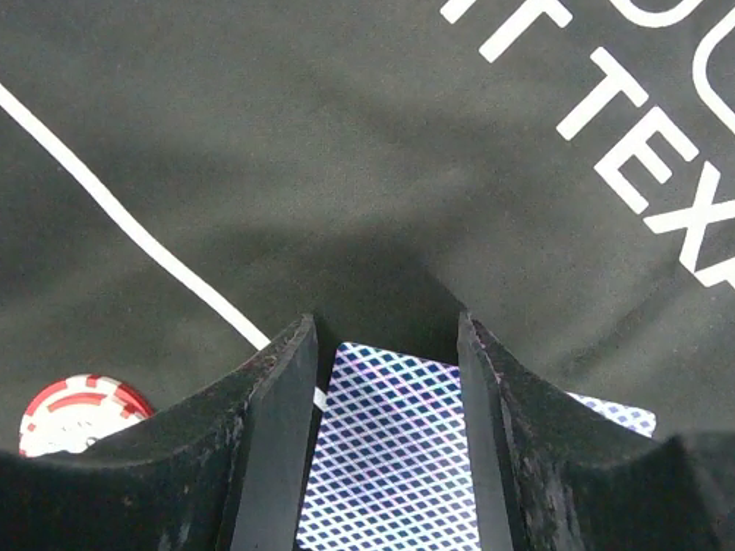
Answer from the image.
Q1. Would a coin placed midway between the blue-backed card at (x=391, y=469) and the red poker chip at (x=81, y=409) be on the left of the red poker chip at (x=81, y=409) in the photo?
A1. no

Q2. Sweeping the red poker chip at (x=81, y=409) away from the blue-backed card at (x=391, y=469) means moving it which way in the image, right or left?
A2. left

